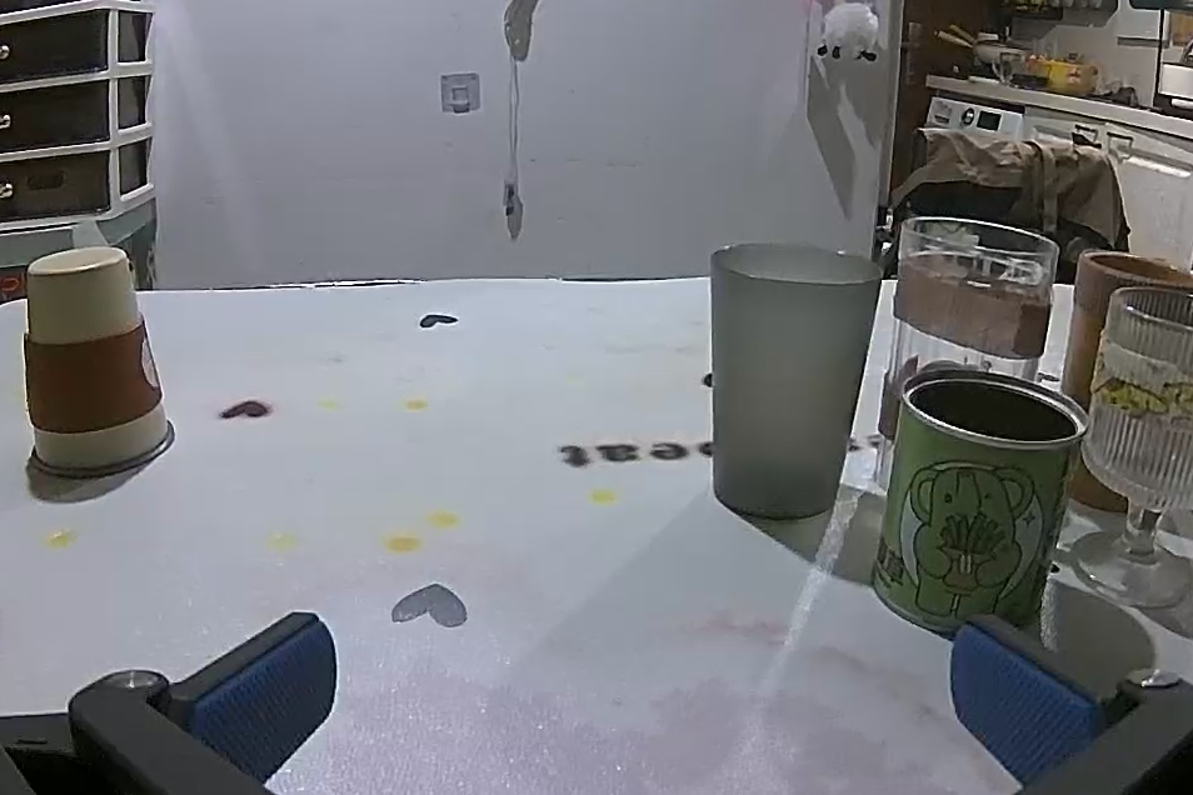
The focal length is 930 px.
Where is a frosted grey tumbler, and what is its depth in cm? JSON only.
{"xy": [794, 313], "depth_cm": 37.3}
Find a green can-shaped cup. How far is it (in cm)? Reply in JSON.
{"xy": [989, 449], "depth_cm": 30.3}
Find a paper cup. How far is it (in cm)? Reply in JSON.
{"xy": [93, 380], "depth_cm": 40.3}
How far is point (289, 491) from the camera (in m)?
0.413
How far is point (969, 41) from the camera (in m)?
3.176
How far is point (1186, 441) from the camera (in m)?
0.311
